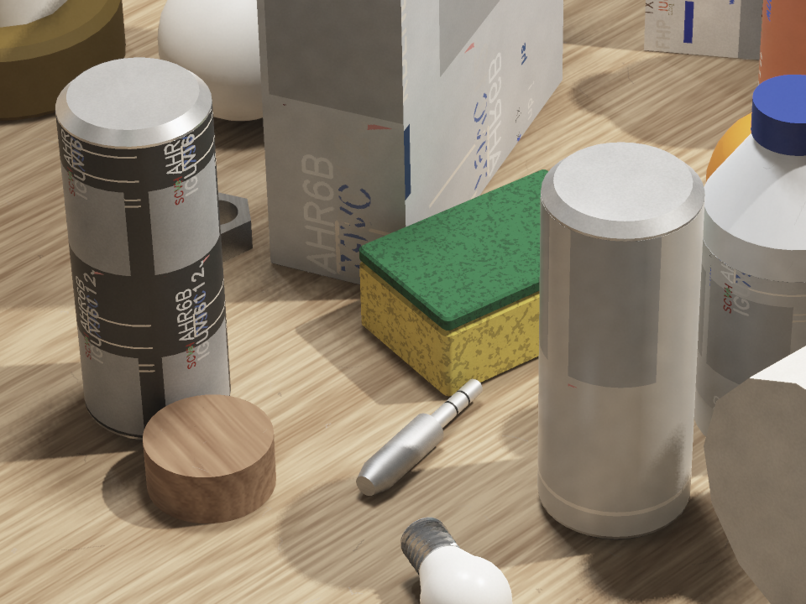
Estimate how far from the lens the sponge at pixel 460,287 is. Answer in mm.
Answer: 1122 millimetres
How far away does the can at pixel 618,338 sit from the point where this was shot, in mm?
Answer: 1009 millimetres
Could you tell me how far apart the cylinder at pixel 209,459 and the sponge at pixel 460,287 really are, in mm?
Answer: 117 millimetres
So how far away from us is the plug at pixel 412,443 in this picture, in mm?
Answer: 1092 millimetres
What's the distance from my viewpoint to the spot at pixel 805,334, in mm?
Answer: 1062 millimetres
Distance of the spot at pixel 780,305 from the lens, in mm?
Answer: 1055 millimetres
If I'm looking through this camera, how far away is the cylinder at pixel 209,459, in mm?
Answer: 1072 millimetres
